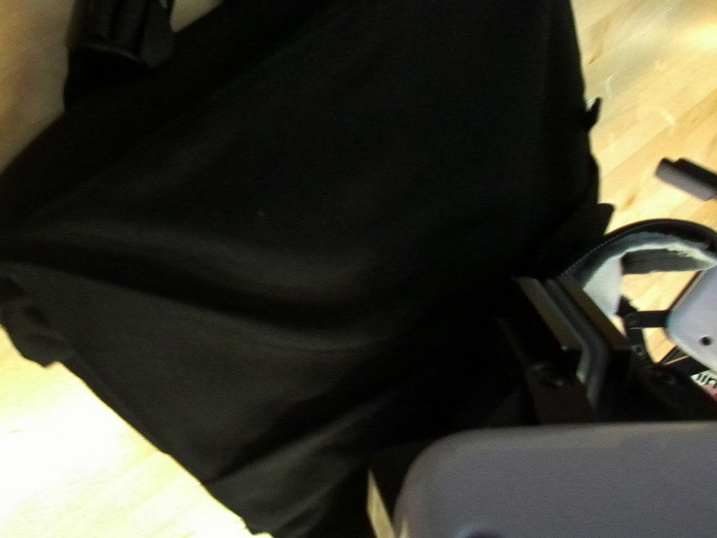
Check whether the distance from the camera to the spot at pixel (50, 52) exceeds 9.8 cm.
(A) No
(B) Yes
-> B
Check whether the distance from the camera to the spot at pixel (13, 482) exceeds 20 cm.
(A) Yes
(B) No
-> A
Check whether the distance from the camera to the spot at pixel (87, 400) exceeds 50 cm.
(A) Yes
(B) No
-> B
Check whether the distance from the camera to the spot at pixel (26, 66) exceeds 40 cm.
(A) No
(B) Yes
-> A
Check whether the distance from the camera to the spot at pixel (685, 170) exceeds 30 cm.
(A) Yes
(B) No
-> A
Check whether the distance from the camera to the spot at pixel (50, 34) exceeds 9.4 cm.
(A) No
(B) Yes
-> B
